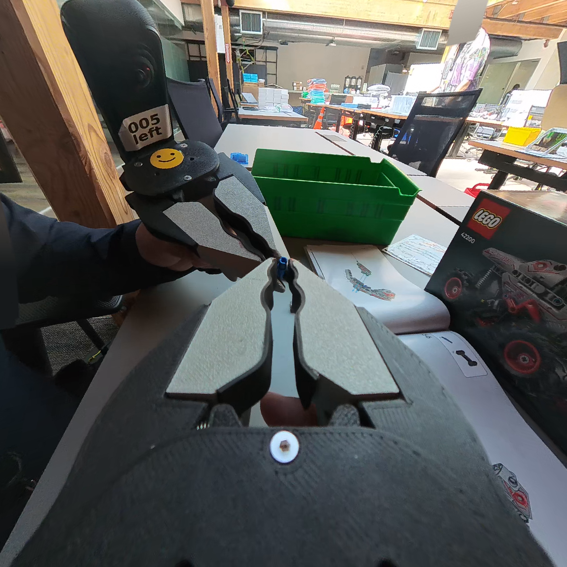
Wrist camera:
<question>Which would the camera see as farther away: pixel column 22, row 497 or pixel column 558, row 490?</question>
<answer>Pixel column 22, row 497</answer>
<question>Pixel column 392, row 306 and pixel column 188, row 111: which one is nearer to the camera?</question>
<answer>Pixel column 392, row 306</answer>
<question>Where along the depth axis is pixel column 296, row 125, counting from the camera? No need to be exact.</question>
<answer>287 cm</answer>
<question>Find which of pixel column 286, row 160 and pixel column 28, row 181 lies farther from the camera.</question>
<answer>Pixel column 28, row 181</answer>
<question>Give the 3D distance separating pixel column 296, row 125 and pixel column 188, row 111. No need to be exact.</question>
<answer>217 cm</answer>
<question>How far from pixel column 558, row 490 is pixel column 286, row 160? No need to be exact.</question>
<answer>58 cm</answer>
